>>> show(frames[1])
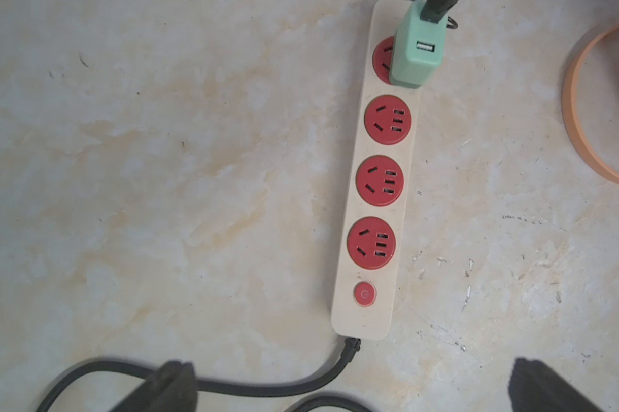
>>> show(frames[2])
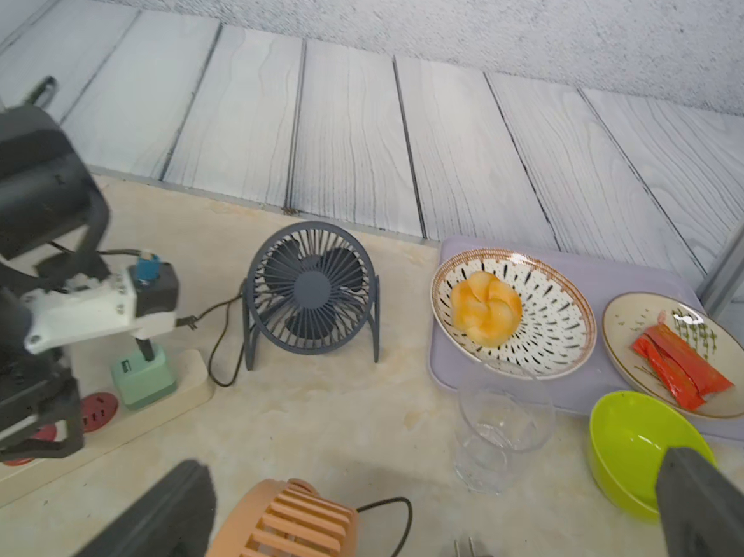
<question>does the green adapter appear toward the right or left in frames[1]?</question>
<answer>right</answer>
